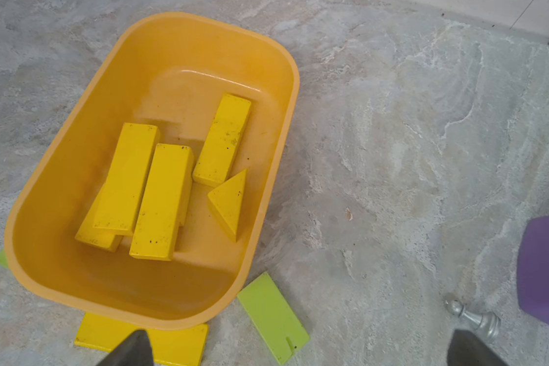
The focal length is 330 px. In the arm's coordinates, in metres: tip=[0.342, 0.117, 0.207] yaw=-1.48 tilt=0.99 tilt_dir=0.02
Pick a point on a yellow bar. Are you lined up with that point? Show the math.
Yellow bar: at (165, 201)
Where the gripper would land if lowered straight down: (275, 353)
Gap right in the image ≈ -0.096 m
Gap up in the image ≈ 0.101 m
Image right, in the arm's axes = (cos(yaw), sin(yaw)) = (cos(-1.48), sin(-1.48)) = (0.091, -0.996)
Image up, in the arm's axes = (-sin(yaw), cos(yaw)) = (0.996, 0.091)
Move = gap right × image right + gap up × image up = -0.096 × (0.091, -0.996) + 0.101 × (0.996, 0.091) = (0.092, 0.105) m
New position = tip + move = (0.342, 0.117) + (0.092, 0.105) = (0.434, 0.222) m
Length of the move = √(0.092² + 0.105²) = 0.140 m
Lined up (within 0.02 m)? 0.140 ≥ 0.02, so no
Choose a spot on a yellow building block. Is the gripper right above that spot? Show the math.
Yellow building block: at (217, 156)
Where the gripper would land if lowered straight down: (275, 353)
Gap right in the image ≈ -0.063 m
Gap up in the image ≈ 0.150 m
Image right, in the arm's axes = (cos(yaw), sin(yaw)) = (cos(-1.48), sin(-1.48)) = (0.091, -0.996)
Image up, in the arm's axes = (-sin(yaw), cos(yaw)) = (0.996, 0.091)
Move = gap right × image right + gap up × image up = -0.063 × (0.091, -0.996) + 0.150 × (0.996, 0.091) = (0.144, 0.076) m
New position = tip + move = (0.342, 0.117) + (0.144, 0.076) = (0.486, 0.193) m
Length of the move = √(0.144² + 0.076²) = 0.163 m
Lined up (within 0.02 m)? 0.163 ≥ 0.02, so no
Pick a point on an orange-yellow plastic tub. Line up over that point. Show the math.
Orange-yellow plastic tub: at (178, 60)
Where the gripper would land if lowered straight down: (275, 353)
Gap right in the image ≈ -0.116 m
Gap up in the image ≈ 0.255 m
Image right, in the arm's axes = (cos(yaw), sin(yaw)) = (cos(-1.48), sin(-1.48)) = (0.091, -0.996)
Image up, in the arm's axes = (-sin(yaw), cos(yaw)) = (0.996, 0.091)
Move = gap right × image right + gap up × image up = -0.116 × (0.091, -0.996) + 0.255 × (0.996, 0.091) = (0.243, 0.139) m
New position = tip + move = (0.342, 0.117) + (0.243, 0.139) = (0.585, 0.256) m
Length of the move = √(0.243² + 0.139²) = 0.280 m
Already lined up (within 0.02 m)? 0.280 ≥ 0.02, so no
